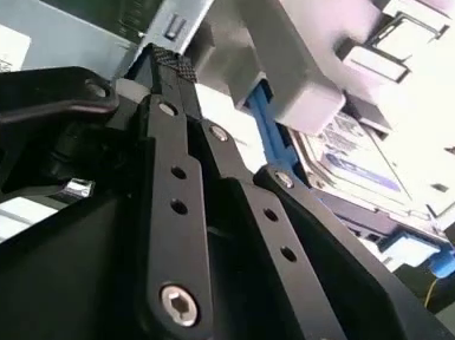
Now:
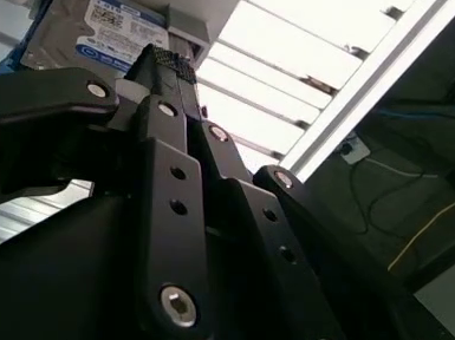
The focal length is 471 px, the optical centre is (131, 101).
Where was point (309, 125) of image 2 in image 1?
[447, 188]
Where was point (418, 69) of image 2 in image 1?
out of view
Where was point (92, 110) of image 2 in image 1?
on the gripper
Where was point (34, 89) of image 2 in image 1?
on the gripper
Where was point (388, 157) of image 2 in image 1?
hidden
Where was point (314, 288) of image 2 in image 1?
on the gripper
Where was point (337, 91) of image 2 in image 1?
out of view
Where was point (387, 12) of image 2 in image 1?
out of view
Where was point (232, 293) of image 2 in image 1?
on the gripper
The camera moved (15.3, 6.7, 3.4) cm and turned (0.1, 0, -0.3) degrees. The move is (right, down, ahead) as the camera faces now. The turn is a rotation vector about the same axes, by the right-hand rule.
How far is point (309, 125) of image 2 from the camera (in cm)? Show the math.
Same point in image 1: (447, 188)
Lens distortion: too large to triangulate
Depth by eye ≈ 42.7 cm
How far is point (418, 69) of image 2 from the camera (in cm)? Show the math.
Same point in image 1: out of view, so can't triangulate
Depth by eye ≈ 127.4 cm
